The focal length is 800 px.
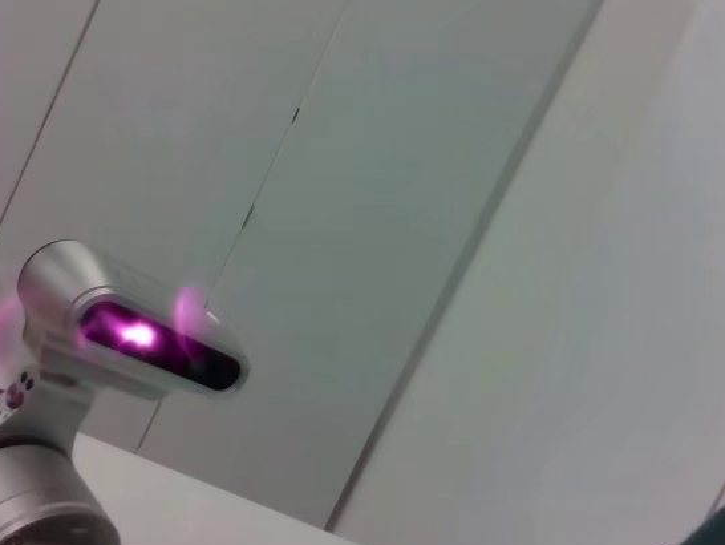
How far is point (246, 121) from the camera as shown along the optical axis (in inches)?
53.65

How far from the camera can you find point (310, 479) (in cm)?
144.7

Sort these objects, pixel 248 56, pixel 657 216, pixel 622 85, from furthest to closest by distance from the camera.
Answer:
pixel 248 56 → pixel 622 85 → pixel 657 216

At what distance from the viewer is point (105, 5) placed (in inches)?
51.78

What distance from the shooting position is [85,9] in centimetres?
131.3

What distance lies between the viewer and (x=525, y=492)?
895 mm

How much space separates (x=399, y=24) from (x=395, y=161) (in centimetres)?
22.7

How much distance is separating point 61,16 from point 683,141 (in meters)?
0.968

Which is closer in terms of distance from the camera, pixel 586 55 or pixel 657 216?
pixel 657 216

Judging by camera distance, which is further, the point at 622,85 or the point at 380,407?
the point at 380,407

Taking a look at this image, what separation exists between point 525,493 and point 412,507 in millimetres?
314

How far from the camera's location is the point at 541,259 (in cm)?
113.0

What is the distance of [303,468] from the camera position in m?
1.443

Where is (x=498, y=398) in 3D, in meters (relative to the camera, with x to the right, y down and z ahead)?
(0.179, 0.166, 1.056)

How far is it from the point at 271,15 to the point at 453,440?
0.751 metres

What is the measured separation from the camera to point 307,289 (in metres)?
1.408

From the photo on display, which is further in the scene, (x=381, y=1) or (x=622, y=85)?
(x=381, y=1)

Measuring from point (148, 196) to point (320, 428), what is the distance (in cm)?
50.5

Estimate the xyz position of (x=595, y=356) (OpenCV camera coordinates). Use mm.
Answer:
(254, 92, 876)

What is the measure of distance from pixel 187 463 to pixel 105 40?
2.386 ft

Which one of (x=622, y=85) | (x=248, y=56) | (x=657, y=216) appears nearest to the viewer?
(x=657, y=216)

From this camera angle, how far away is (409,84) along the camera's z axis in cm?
138.7

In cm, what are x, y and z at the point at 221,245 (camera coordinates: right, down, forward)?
(-24.3, -4.7, 138.1)
